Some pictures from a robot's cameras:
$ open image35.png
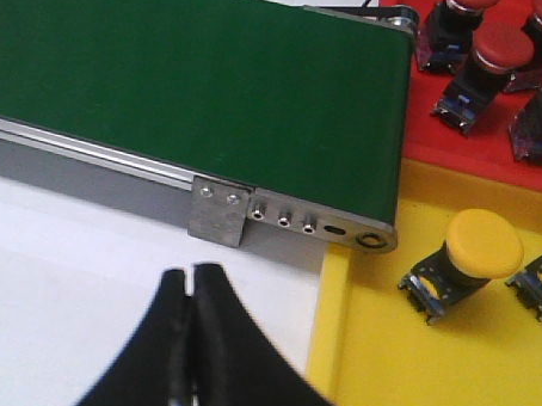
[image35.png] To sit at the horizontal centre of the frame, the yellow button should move left.
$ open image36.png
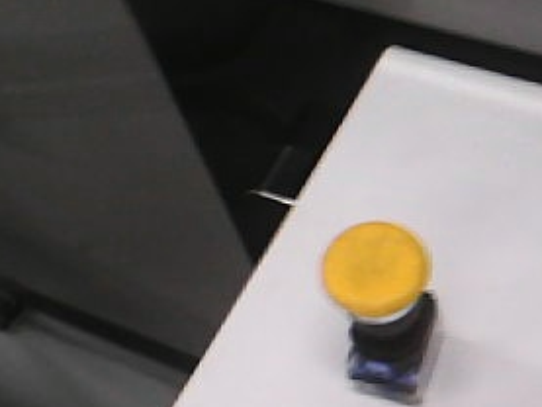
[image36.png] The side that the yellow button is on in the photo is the right.
